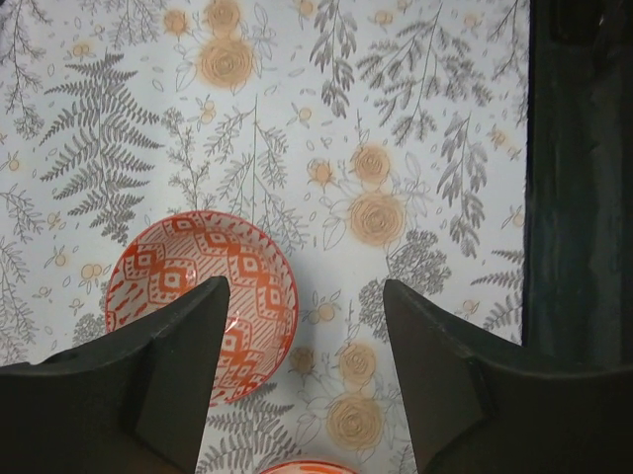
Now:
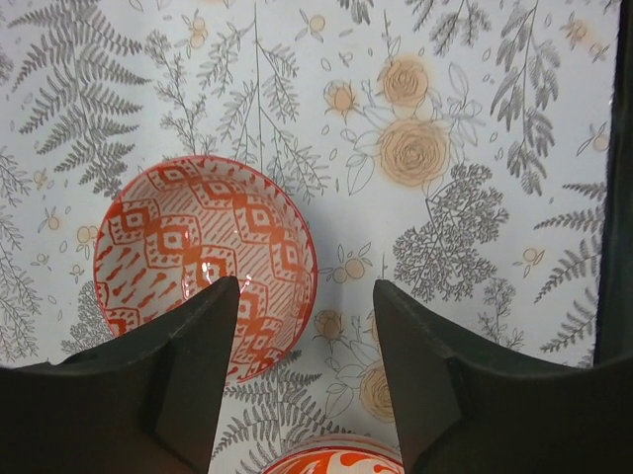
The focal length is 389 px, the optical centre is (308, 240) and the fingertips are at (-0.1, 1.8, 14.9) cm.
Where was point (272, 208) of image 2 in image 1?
[261, 257]
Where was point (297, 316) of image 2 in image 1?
[278, 347]
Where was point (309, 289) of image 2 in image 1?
[291, 324]
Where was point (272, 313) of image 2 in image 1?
[255, 346]
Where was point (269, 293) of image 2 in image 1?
[253, 330]
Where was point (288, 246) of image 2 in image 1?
[272, 289]
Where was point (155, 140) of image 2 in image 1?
[163, 195]
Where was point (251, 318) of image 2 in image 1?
[236, 351]
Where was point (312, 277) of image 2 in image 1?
[293, 314]
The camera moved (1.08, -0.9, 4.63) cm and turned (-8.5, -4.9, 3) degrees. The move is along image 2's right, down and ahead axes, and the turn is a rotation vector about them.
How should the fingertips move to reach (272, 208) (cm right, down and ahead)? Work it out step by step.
In image 1: (261, 257)
Lens distortion: small
Without the rotation = (261, 257) rotated by (8.5, 4.9, -3) degrees = (294, 201)
Shift in x = 294 - 272 = 22 px
Pixels from centre = 294 - 308 = -14 px
Depth = (focal length · move right - pixels from centre · move ahead) / shift = (389 · 1.08 - (-14) · 4.63) / 22 = (420.12 - (-64.82)) / 22 = 484.94 / 22 = 22.0 cm
Right of the camera = (x - centre x) · depth / focal length = (272 - 308) · 22.0 / 389 = -2.0 cm
Down from the camera = (y - centre y) · depth / focal length = (208 - 240) · 22.0 / 389 = -1.8 cm
Offset = (right, down, depth) - fingertips = (-2.0, -1.8, 22.0) - (-0.1, 1.8, 14.9) = (-1.9, -3.6, 7.1) cm
Is that point where the fingertips would close? no
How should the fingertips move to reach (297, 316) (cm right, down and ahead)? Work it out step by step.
In image 1: (278, 347)
Lens distortion: small
Without the rotation = (278, 347) rotated by (8.5, 4.9, -3) degrees = (316, 287)
Shift in y = 287 - 316 = -29 px
Pixels from centre = 287 - 240 = 47 px
Depth = (focal length · move down - pixels from centre · move ahead) / shift = (389 · (-0.9) - 47 · 4.63) / (-29) = (-350.1 - 217.61) / (-29) = -567.71 / (-29) = 19.6 cm
Right of the camera = (x - centre x) · depth / focal length = (297 - 308) · 19.6 / 389 = -0.6 cm
Down from the camera = (y - centre y) · depth / focal length = (316 - 240) · 19.6 / 389 = 3.8 cm
Offset = (right, down, depth) - fingertips = (-0.6, 3.8, 19.6) - (-0.1, 1.8, 14.9) = (-0.5, 2.0, 4.7) cm
Is that point where the fingertips would close? no
